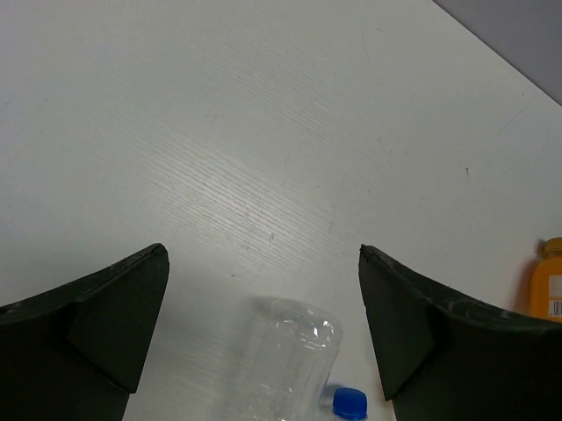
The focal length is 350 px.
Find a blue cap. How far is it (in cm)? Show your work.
Location: (349, 401)
Edges: (333, 404), (366, 404)
Size in the image = 366 - 333 = 33 px
Real size: about 3.0 cm
Depth = focal length * real size / size in the image = 350 * 3.0 / 33 = 31.8 cm
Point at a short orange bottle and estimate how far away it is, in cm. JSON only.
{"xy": [545, 306], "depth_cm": 37.9}
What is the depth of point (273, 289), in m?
0.330
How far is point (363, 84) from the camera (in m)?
0.378
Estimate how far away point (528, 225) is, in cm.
43.5
